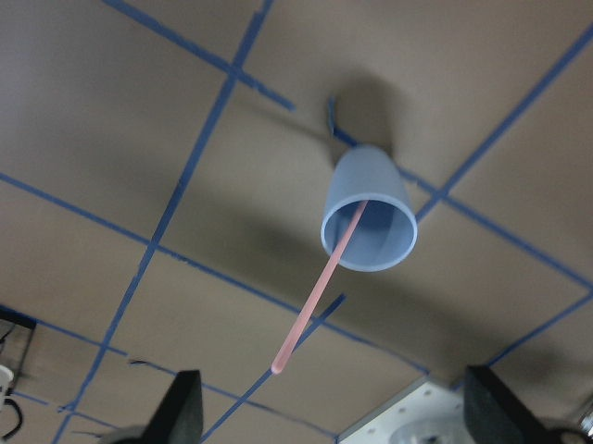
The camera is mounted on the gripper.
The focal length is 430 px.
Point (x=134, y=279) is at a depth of 0.56 m.
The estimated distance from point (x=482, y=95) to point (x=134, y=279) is 0.46 m.
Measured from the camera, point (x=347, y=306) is 0.56 m away.
